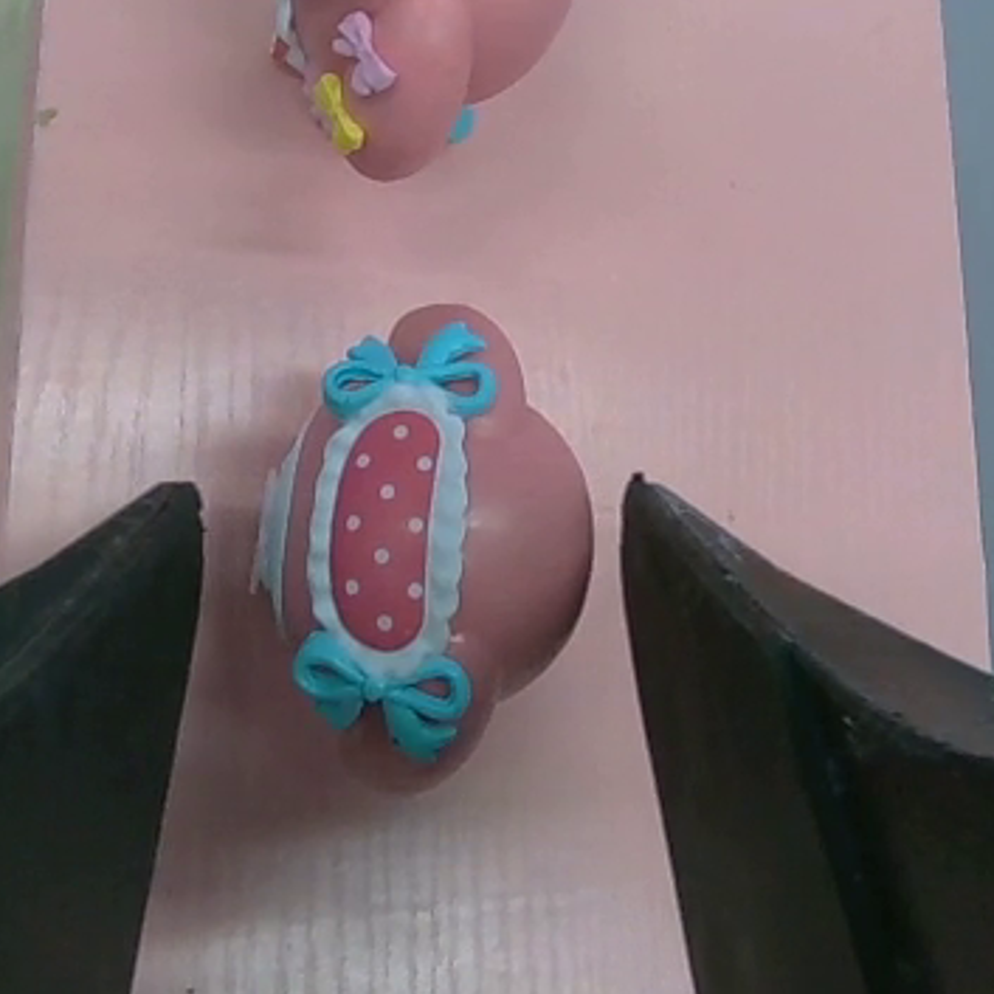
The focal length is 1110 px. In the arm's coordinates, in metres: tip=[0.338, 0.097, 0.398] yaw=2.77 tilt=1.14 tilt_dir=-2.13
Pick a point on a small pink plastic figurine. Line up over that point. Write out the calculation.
Small pink plastic figurine: at (429, 522)
Going straight down, the gripper lands at: (406, 496)
Error right in the image: about -0.009 m (measured in the arm's xy plane; from this camera angle, the point appears right of the landing spot)
Error up in the image: about -0.007 m
Image right, in the arm's axes = (cos(yaw), sin(yaw)) = (cos(2.77), sin(2.77)) = (-0.932, 0.363)
Image up, in the arm's axes = (-sin(yaw), cos(yaw)) = (-0.363, -0.932)
Move = error right * image right + error up * image up = -0.009 * (-0.932, 0.363) + (-0.007) * (-0.363, -0.932) = (0.011, 0.003) m
New position = tip + move = (0.338, 0.097) + (0.011, 0.003) = (0.349, 0.100) m
Distance to move = sqrt(0.011^2 + 0.003^2) = 0.011 m
Lined up before the move (within 0.02 m)? 0.011 < 0.02, so yes
